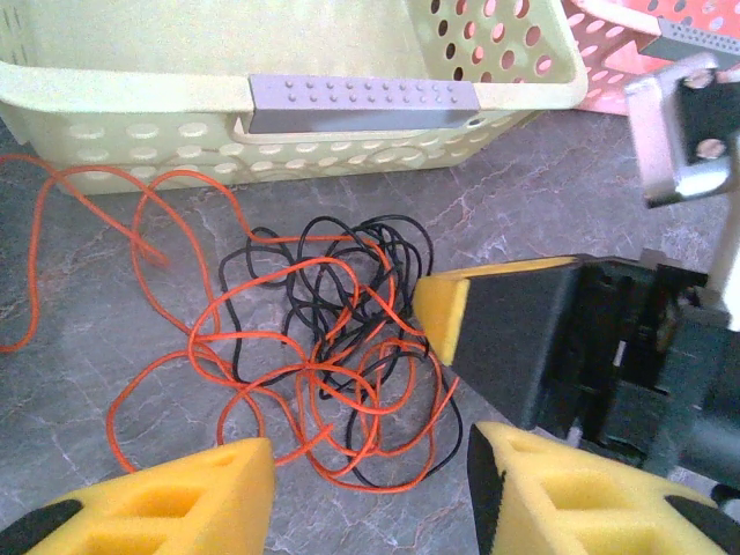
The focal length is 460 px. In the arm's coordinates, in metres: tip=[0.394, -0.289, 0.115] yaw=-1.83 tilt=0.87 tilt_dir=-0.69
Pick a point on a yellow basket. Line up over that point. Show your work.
Yellow basket: pixel (132, 86)
Going straight down, the gripper lands at: (261, 438)
Gap right in the image ≈ -0.056 m
Gap up in the image ≈ 0.082 m
Image right, in the arm's axes = (cos(yaw), sin(yaw)) = (cos(-1.83), sin(-1.83)) = (-0.256, -0.967)
Image up, in the arm's axes = (-sin(yaw), cos(yaw)) = (0.967, -0.256)
Move = gap right × image right + gap up × image up = -0.056 × (-0.256, -0.967) + 0.082 × (0.967, -0.256) = (0.094, 0.033) m
New position = tip + move = (0.394, -0.289) + (0.094, 0.033) = (0.488, -0.256) m
Distance to move = √(0.094² + 0.033²) = 0.100 m
Lined up already (within 0.02 m)? 0.100 ≥ 0.02, so no
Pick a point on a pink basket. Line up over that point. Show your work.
Pink basket: pixel (613, 29)
Going straight down, the gripper lands at: (261, 438)
Gap right in the image ≈ 0.139 m
Gap up in the image ≈ 0.188 m
Image right, in the arm's axes = (cos(yaw), sin(yaw)) = (cos(-1.83), sin(-1.83)) = (-0.256, -0.967)
Image up, in the arm's axes = (-sin(yaw), cos(yaw)) = (0.967, -0.256)
Move = gap right × image right + gap up × image up = 0.139 × (-0.256, -0.967) + 0.188 × (0.967, -0.256) = (0.146, -0.183) m
New position = tip + move = (0.394, -0.289) + (0.146, -0.183) = (0.540, -0.472) m
Distance to move = √(0.146² + (-0.183)²) = 0.234 m
Lined up already (within 0.02 m)? 0.234 ≥ 0.02, so no
